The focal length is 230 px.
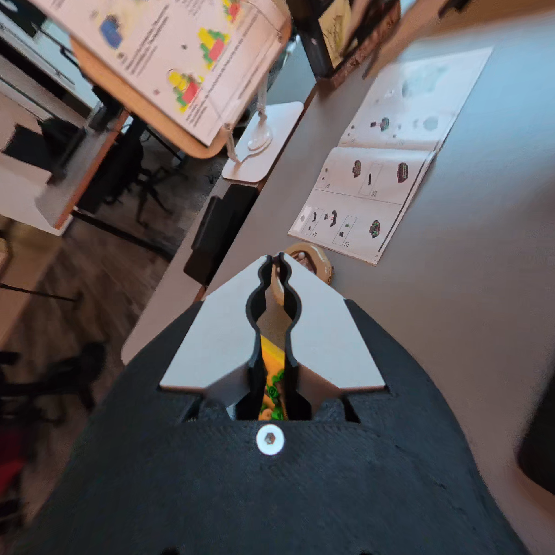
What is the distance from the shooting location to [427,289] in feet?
0.980

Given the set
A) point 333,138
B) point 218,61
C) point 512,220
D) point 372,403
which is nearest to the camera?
point 372,403

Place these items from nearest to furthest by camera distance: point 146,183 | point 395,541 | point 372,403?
point 395,541
point 372,403
point 146,183

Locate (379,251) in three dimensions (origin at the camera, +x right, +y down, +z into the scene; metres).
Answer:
(0.151, -0.039, 0.346)

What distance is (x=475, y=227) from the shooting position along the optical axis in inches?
11.59

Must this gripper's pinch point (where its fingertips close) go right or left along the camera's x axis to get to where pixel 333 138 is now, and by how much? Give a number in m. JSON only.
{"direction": "right", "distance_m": 0.113}

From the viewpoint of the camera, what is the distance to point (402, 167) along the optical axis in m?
0.363

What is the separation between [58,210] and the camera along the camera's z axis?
1246 mm

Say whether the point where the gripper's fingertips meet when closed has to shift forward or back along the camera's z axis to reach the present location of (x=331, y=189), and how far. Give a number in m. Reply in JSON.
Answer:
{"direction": "forward", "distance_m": 0.274}

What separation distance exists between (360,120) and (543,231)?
1.118 feet

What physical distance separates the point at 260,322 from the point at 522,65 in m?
0.541

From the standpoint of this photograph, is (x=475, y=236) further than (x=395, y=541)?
Yes

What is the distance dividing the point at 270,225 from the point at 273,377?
0.285 metres

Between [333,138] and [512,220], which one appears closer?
[512,220]

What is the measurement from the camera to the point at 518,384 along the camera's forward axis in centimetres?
23.1

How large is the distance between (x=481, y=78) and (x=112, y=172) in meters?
1.618

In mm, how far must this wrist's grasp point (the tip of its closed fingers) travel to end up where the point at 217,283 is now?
372

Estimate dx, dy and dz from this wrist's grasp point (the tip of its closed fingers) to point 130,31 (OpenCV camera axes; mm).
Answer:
(-212, -341, 184)

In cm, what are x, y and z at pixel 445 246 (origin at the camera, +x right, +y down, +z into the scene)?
(22.0, -4.1, 30.5)

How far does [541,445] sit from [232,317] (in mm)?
300

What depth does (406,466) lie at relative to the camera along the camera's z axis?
4.6 cm

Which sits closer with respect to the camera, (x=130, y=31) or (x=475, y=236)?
(x=475, y=236)

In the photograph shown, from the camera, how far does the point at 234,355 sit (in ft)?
0.239

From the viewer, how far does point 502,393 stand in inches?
9.24

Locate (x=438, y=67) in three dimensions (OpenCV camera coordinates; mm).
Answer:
(276, -360, 399)

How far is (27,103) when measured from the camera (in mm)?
2618

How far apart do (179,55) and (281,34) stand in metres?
0.198
